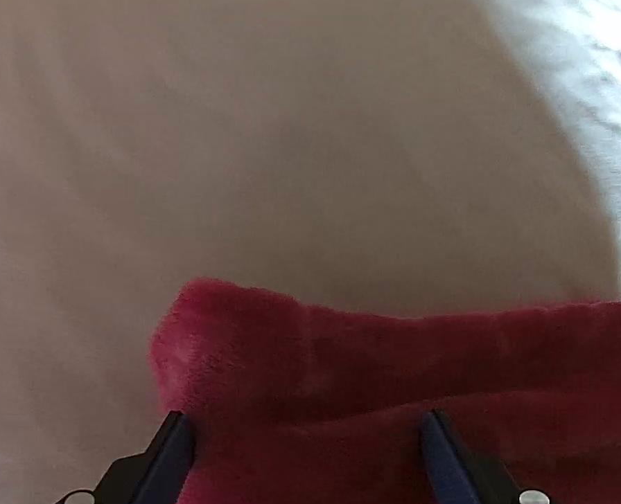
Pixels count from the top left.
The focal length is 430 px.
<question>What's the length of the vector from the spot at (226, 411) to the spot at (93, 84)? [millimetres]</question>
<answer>193</answer>
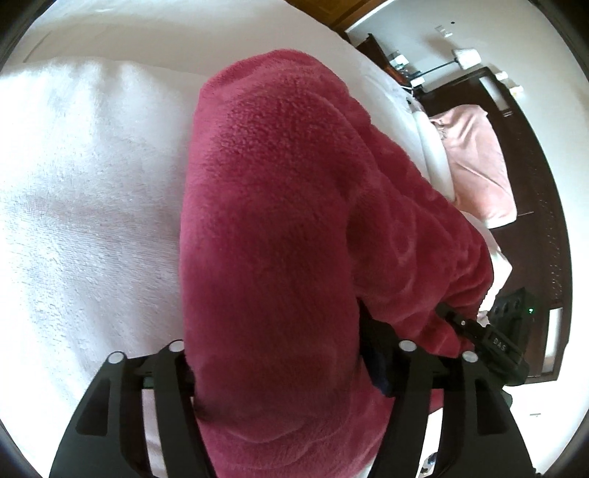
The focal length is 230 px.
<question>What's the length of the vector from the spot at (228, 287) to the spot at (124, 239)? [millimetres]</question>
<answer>119</answer>
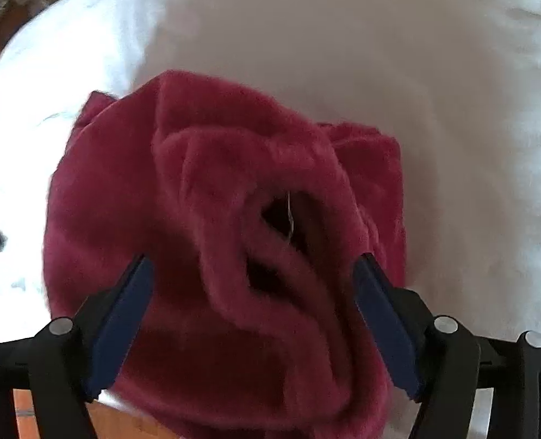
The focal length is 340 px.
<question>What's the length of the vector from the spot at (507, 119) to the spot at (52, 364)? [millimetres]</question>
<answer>297</answer>
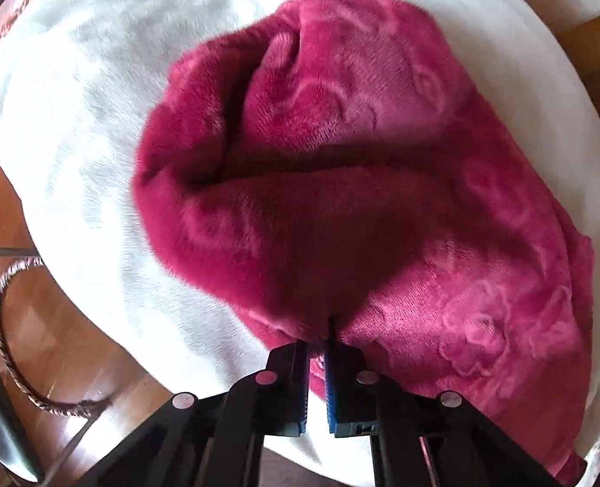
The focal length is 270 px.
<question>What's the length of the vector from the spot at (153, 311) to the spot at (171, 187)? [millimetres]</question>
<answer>78</answer>
